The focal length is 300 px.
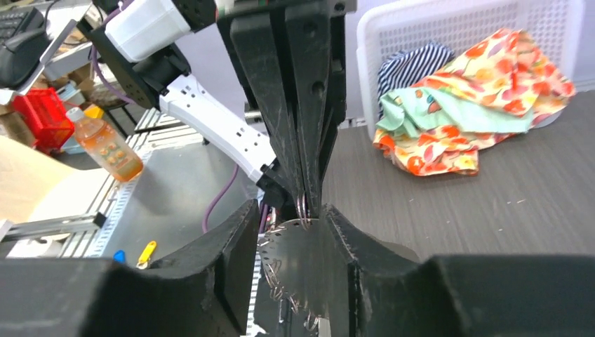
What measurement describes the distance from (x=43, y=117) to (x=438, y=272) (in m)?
3.254

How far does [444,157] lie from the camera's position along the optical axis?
54.8 cm

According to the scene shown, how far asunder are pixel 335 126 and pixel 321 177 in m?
0.048

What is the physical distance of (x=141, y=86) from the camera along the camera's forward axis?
433 mm

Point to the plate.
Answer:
(316, 260)

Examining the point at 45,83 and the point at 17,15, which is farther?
the point at 45,83

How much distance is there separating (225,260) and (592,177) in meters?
0.638

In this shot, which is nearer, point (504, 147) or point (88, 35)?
point (88, 35)

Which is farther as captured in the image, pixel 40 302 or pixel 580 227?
pixel 580 227

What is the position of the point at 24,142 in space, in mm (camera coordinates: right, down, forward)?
(-2099, -234, 2337)

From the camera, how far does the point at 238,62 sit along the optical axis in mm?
180

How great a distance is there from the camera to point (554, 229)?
44.5 centimetres

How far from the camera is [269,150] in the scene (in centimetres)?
47.5

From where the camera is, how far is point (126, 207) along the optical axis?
0.714 metres

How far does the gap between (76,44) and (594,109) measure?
39.75 inches

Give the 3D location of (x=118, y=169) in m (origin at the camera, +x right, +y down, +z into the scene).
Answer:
(-0.425, -0.007, 0.733)

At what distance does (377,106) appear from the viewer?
62.6cm

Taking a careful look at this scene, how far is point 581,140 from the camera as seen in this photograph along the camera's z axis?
52.9 cm
